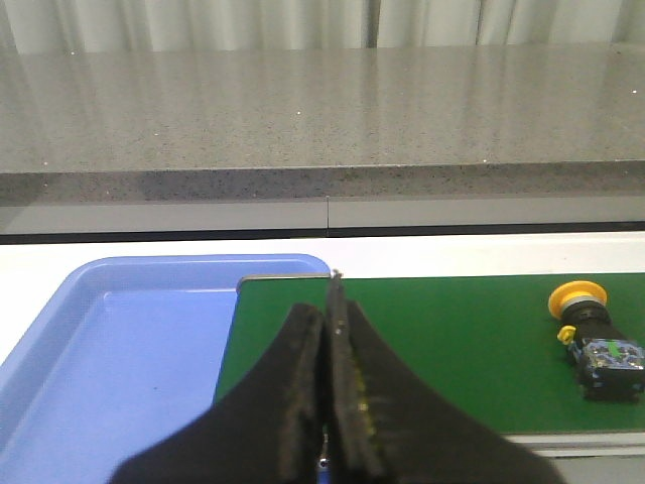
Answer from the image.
* **measured depth of the spot at [267, 222] (inches):** 23.7
* **the spot at [52, 367] distance to camera (inches):** 16.7
* **the blue tray @ [112, 353] depth estimate (inches):** 17.4
* **the blue tray @ [112, 353] → the spot at [52, 367] length (inches):** 1.9
* **the spot at [383, 133]-the spot at [103, 377] closer to camera:** spot at [103, 377]
* **the spot at [422, 20] distance to camera (inches):** 44.0
* **depth reading for the spot at [584, 29] (inches):** 44.0
